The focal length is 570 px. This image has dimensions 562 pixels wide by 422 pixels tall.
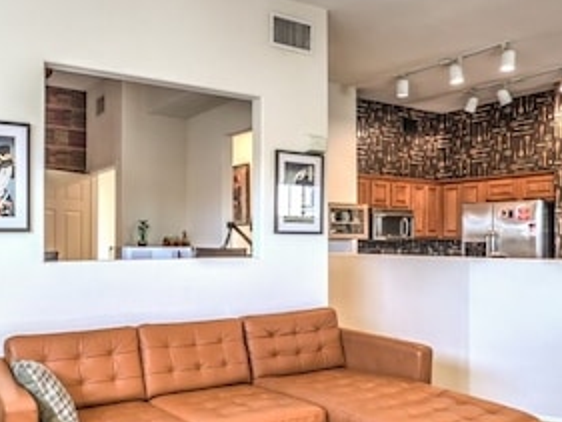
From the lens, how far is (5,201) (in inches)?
112

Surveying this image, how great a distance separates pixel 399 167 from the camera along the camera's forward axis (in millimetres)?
7538

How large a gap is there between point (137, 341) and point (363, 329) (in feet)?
8.88

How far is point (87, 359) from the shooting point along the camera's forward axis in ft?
9.24

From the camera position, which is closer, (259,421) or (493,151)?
(259,421)

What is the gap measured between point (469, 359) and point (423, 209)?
328 cm

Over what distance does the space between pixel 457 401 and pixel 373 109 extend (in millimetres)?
4766

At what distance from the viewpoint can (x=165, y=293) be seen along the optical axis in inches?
137

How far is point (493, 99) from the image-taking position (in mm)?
7451

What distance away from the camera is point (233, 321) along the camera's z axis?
11.5 feet

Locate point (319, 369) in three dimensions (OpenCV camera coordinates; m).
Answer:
(0.21, 1.00, 3.71)

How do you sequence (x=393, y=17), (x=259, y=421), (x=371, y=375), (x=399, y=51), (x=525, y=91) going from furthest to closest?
(x=525, y=91), (x=399, y=51), (x=393, y=17), (x=371, y=375), (x=259, y=421)

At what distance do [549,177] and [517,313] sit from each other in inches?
114

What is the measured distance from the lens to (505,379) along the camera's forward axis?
182 inches

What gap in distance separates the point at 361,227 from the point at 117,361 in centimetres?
406

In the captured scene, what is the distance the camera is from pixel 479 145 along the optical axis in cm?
774

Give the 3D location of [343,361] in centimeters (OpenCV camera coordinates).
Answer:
(37, 98, 384)

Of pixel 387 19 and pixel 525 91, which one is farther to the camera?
pixel 525 91

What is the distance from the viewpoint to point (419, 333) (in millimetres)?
4938

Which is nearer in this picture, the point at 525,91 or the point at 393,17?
the point at 393,17

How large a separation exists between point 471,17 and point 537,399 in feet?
9.44

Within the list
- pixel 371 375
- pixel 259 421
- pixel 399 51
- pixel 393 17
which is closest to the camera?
pixel 259 421

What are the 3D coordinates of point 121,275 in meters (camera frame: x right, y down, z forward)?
(-0.97, 0.38, 3.31)
